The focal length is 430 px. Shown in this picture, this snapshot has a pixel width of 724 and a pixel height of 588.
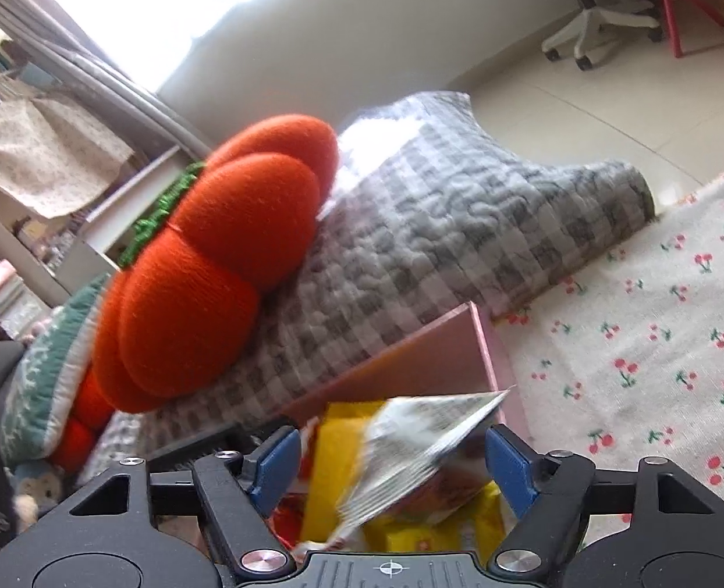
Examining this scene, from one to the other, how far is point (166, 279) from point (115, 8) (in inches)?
90.32

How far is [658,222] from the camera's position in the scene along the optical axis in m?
0.243

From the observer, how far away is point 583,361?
0.221m

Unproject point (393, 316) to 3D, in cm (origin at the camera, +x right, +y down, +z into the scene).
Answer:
(2.3, 1.6, 31.1)

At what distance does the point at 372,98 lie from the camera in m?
1.936

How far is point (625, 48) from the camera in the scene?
118.3 centimetres

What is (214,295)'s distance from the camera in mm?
317

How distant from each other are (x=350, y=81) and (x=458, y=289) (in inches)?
74.43

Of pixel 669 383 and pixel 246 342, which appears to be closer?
pixel 669 383

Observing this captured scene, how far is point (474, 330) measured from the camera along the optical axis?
0.252 meters

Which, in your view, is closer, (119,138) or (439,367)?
(439,367)

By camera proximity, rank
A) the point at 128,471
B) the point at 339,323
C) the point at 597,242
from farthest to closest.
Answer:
the point at 339,323 > the point at 597,242 > the point at 128,471

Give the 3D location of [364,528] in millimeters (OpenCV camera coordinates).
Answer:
(0, 113, 188)

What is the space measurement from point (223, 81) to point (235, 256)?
1.926 metres

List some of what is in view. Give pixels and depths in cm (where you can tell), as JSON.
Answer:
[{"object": "yellow packet", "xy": [334, 463], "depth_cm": 23.4}, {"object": "blurred silver-and-white packet", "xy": [421, 451]}, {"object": "cherry-print cloth", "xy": [712, 335], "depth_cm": 17.0}]

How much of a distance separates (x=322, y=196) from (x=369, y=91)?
1753 mm

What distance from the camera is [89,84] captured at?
164.3 cm

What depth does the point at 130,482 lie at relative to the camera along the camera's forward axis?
7.4 centimetres
